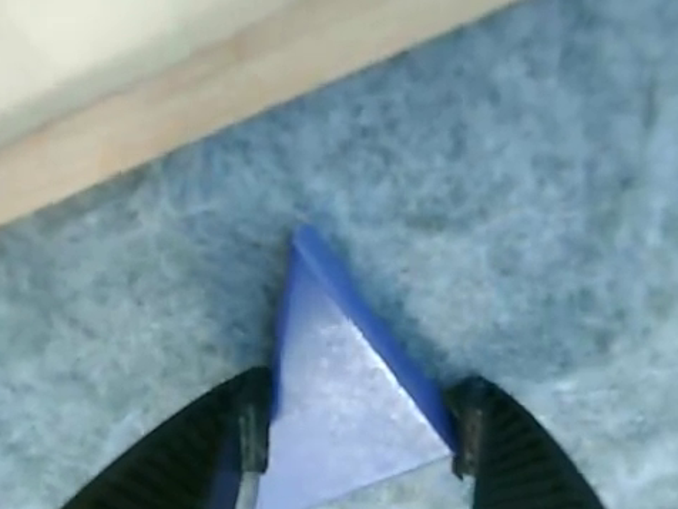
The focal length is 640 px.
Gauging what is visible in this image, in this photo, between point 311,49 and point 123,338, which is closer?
point 311,49

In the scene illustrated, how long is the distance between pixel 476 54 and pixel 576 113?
0.053 ft

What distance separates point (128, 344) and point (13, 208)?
0.108 feet

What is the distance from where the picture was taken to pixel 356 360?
0.351 ft

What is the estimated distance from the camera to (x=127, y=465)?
0.10 metres

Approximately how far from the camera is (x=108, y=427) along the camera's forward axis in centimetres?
12.3

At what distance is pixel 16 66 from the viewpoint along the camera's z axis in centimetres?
8.9

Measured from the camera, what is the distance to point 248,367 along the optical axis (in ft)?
0.37

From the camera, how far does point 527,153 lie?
0.09m

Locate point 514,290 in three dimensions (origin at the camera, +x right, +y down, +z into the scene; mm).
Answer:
(28, 6, 104)

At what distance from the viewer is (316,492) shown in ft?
0.38

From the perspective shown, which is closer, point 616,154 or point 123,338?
point 616,154

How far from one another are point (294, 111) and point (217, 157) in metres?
0.01

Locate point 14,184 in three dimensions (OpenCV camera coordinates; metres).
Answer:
(-0.045, -0.010, 0.089)

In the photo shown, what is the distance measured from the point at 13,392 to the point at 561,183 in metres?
0.10

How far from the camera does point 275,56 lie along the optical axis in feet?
0.27

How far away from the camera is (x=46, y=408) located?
12.1cm

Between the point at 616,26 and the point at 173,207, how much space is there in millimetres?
67

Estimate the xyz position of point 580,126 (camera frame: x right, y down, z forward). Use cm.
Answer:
(3.3, -1.8, 9.1)

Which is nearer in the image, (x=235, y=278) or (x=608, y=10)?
(x=608, y=10)

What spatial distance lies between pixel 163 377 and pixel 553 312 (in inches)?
2.73
